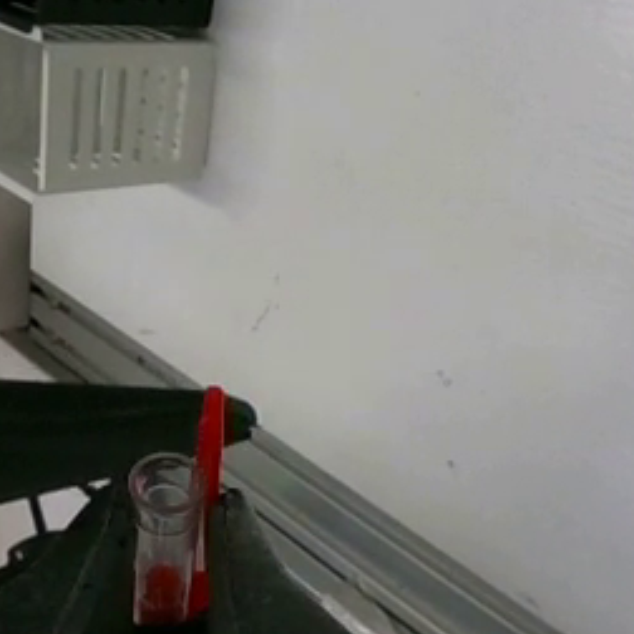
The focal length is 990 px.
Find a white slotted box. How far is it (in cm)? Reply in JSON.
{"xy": [79, 106], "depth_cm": 49.2}
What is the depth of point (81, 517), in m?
0.130
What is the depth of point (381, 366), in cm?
48.2
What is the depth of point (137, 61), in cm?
50.2
